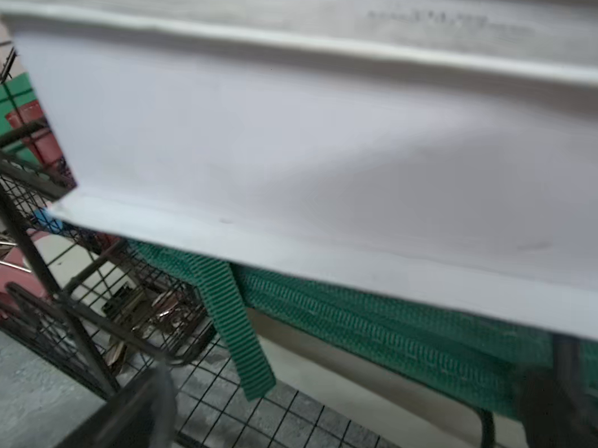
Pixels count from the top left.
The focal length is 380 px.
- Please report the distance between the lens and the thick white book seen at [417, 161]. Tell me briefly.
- 0.07m.
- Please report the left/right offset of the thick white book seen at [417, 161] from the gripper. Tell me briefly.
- Maybe 0.01m to the right.
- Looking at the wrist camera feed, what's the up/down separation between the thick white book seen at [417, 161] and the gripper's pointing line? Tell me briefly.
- About 0.06m up.
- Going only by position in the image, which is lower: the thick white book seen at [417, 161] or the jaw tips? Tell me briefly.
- The jaw tips are lower in the image.
